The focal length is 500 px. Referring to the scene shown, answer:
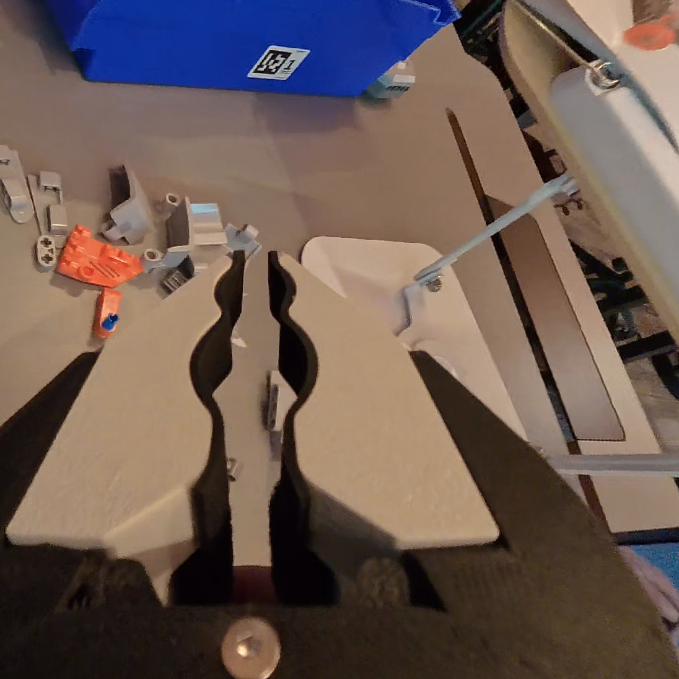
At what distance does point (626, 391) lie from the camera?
576mm

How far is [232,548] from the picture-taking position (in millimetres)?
220

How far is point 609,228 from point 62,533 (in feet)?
0.781

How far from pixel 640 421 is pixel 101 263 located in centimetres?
54.3

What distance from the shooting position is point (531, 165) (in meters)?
0.680

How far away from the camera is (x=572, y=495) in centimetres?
7.8

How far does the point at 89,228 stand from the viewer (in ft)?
0.747

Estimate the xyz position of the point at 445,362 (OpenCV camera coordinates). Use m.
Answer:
(0.068, 0.014, 0.365)

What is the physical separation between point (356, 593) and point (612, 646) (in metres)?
0.027

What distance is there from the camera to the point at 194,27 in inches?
10.09

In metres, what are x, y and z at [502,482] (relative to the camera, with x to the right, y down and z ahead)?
(0.022, 0.020, 0.077)

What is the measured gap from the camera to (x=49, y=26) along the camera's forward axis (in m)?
0.253

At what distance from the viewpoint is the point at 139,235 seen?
0.783ft

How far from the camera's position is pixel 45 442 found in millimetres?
70

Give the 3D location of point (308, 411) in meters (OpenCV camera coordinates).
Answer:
(-0.006, 0.011, 0.083)
